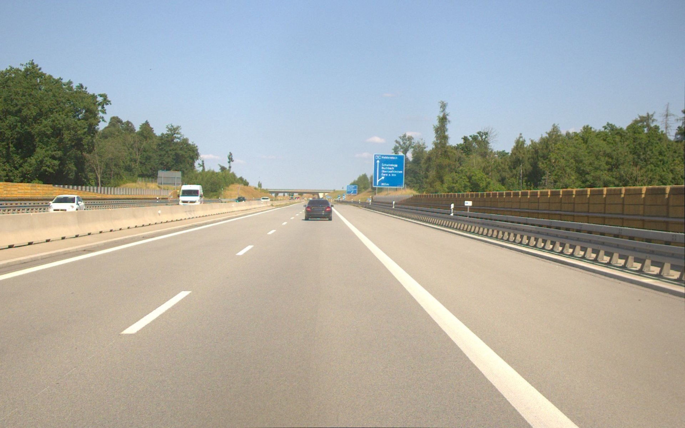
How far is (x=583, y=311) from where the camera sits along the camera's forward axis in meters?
16.4

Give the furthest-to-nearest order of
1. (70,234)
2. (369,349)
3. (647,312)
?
(70,234), (647,312), (369,349)

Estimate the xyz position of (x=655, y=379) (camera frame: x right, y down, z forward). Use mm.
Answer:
(2669, 1427, 10350)

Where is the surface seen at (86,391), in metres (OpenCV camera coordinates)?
(-1.96, 1.39, 9.45)

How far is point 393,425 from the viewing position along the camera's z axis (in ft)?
26.8

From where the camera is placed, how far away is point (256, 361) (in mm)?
11216

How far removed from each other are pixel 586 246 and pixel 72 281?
14.6 meters

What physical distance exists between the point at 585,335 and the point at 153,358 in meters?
4.95

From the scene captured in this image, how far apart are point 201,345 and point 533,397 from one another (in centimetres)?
415

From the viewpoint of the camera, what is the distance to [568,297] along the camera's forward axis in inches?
737

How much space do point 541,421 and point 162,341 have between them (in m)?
5.33

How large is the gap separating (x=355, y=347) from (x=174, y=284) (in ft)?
28.3

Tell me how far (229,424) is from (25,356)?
154 inches

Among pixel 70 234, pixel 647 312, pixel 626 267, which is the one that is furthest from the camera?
pixel 70 234

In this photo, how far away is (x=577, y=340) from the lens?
13049 mm

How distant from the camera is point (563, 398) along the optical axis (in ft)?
30.4

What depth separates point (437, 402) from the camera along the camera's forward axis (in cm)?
910

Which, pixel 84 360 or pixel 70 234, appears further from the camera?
pixel 70 234

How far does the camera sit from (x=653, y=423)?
8.35m

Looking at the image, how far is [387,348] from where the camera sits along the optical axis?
40.2ft

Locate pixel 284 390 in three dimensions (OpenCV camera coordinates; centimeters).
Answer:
(-43, 141, 960)

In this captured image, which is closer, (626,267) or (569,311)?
(569,311)

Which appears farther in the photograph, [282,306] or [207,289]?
[207,289]
